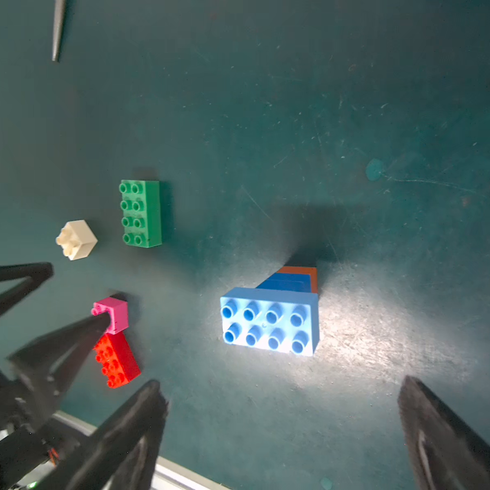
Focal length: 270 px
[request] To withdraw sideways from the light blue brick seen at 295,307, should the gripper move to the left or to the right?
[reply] left
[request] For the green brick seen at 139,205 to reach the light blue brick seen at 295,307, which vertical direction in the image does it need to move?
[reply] down
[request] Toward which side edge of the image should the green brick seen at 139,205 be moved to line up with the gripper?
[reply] right
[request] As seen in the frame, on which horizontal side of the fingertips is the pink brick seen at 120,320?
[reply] left
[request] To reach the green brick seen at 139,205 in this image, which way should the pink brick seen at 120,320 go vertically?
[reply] up
